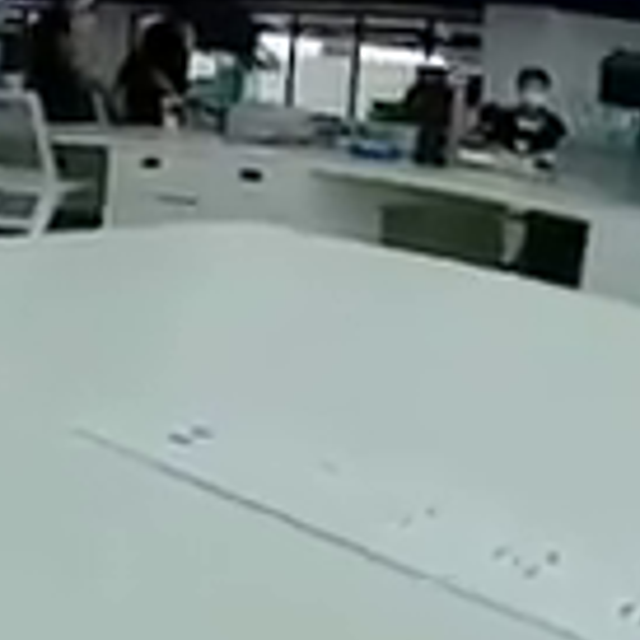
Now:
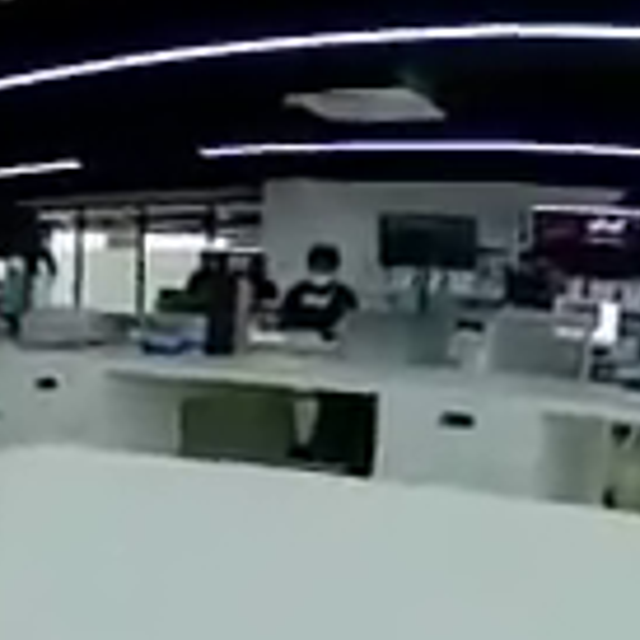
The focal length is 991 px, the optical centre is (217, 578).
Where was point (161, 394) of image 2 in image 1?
[367, 196]
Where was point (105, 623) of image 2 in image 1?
[286, 393]
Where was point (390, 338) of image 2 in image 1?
[605, 173]
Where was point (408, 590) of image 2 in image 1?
[618, 404]
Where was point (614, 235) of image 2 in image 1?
out of view
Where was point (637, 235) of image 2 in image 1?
out of view
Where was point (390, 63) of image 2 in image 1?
out of view
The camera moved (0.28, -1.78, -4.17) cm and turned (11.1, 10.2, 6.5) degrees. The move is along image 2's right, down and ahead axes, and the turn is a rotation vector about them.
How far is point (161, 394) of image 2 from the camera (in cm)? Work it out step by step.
In image 1: (367, 196)
Lens distortion: too large to triangulate
Depth by eye ≈ 306.5 cm
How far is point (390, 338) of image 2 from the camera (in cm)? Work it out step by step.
In image 1: (605, 173)
Lens distortion: too large to triangulate
Depth by eye ≈ 426.0 cm
